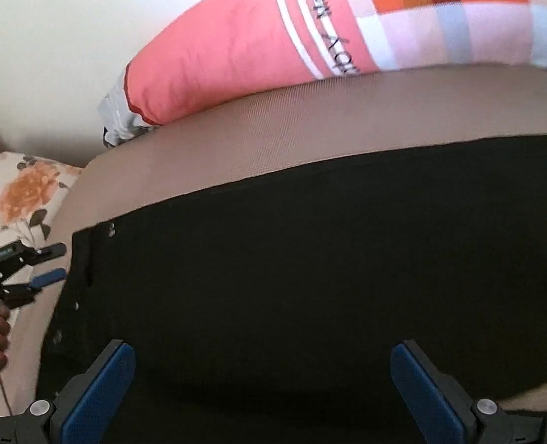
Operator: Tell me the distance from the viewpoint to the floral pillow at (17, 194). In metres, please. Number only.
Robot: 0.505
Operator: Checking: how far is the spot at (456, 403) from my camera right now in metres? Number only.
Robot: 0.061
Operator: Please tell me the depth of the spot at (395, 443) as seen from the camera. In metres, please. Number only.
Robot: 0.119
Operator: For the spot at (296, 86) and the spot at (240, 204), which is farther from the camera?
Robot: spot at (296, 86)
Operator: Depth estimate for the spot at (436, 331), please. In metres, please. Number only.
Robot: 0.144
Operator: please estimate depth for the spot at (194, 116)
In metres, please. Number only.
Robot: 0.440
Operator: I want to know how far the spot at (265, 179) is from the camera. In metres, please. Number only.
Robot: 0.273
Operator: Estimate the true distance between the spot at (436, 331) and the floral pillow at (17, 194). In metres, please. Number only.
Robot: 0.770
